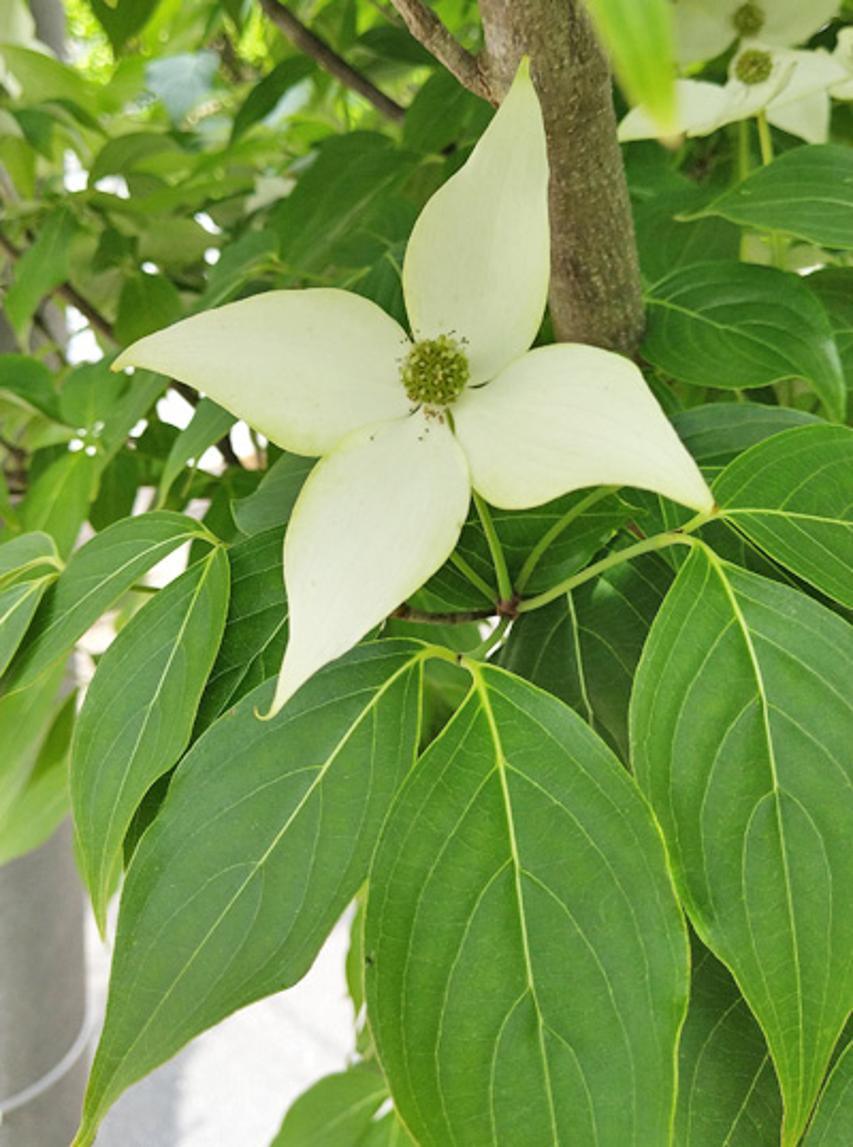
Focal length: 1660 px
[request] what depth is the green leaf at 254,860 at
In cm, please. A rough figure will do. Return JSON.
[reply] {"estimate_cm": 24}
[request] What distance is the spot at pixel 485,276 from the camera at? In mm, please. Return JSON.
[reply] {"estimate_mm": 245}
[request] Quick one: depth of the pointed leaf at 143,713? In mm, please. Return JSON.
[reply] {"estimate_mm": 265}
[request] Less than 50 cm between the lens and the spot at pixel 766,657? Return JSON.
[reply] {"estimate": true}
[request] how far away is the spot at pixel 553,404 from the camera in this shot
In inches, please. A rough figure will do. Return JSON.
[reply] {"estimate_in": 9}
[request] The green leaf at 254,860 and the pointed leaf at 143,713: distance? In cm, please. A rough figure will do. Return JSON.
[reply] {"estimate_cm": 4}
